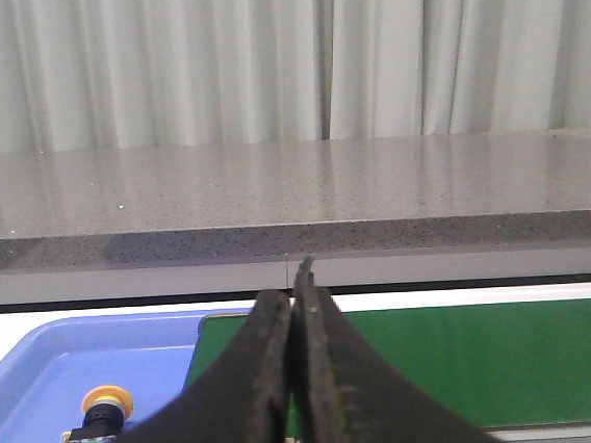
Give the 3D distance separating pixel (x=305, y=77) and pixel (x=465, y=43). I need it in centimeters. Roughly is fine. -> ~37 centimeters
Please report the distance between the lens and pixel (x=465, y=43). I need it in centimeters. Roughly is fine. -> ~115 centimeters
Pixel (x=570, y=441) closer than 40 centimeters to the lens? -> Yep
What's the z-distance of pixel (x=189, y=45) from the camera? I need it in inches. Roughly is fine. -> ~45 inches
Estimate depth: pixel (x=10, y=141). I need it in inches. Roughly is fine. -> ~47 inches
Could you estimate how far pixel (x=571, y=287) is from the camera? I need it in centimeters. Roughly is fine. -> ~64 centimeters
